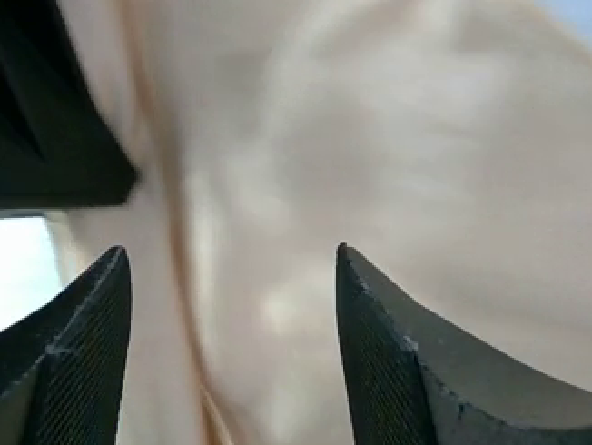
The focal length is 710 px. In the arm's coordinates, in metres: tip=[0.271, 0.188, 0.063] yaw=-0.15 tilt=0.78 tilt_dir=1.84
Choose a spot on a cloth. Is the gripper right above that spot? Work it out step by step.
Cloth: pixel (318, 75)
Where the gripper would land: (308, 208)
Gap right in the image ≈ 0.002 m
Gap up in the image ≈ 0.038 m
Image right, in the arm's axes = (cos(yaw), sin(yaw)) = (cos(-0.15), sin(-0.15)) = (0.989, -0.149)
Image up, in the arm's axes = (-sin(yaw), cos(yaw)) = (0.149, 0.989)
Move = gap right × image right + gap up × image up = 0.002 × (0.989, -0.149) + 0.038 × (0.149, 0.989) = (0.008, 0.037) m
Target = tip + move = (0.271, 0.188) + (0.008, 0.037) = (0.279, 0.225) m
Length of the move = √(0.008² + 0.037²) = 0.038 m
Lined up (within 0.02 m)? 0.038 ≥ 0.02, so no
